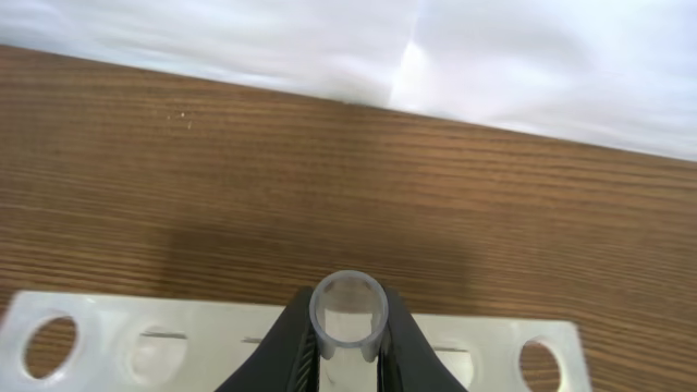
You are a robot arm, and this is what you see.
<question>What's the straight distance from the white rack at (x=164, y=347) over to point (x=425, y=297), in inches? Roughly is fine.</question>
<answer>~6 inches</answer>
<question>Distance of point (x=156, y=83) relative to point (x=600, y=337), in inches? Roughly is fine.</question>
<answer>Best guess: 14 inches.</answer>
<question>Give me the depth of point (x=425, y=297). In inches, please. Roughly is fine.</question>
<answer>The depth is 8 inches.</answer>
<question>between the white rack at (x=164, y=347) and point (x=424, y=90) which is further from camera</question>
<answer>Point (x=424, y=90) is the more distant one.</answer>
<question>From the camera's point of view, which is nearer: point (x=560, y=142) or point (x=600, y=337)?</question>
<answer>Looks like point (x=600, y=337).</answer>
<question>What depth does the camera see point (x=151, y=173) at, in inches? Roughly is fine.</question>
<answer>It's roughly 9 inches from the lens.</answer>
